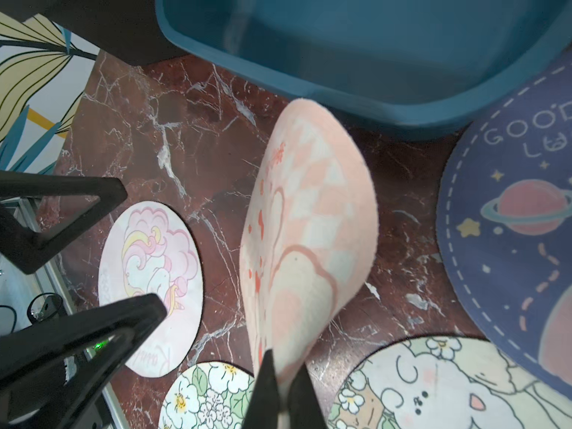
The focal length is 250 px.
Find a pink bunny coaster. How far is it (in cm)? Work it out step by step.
Pixel: (311, 231)
Opposite edges: (275, 362), (341, 125)
Span in pixels = sqrt((341 - 275)**2 + (362 - 125)**2) = 246 px
Real span ~ 7.7 cm
Distance from the camera = focal length * real span / span in pixels = 250 * 7.7 / 246 = 7.8 cm
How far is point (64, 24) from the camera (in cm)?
23.6
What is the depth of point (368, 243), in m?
0.081
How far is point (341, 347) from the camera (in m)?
0.180
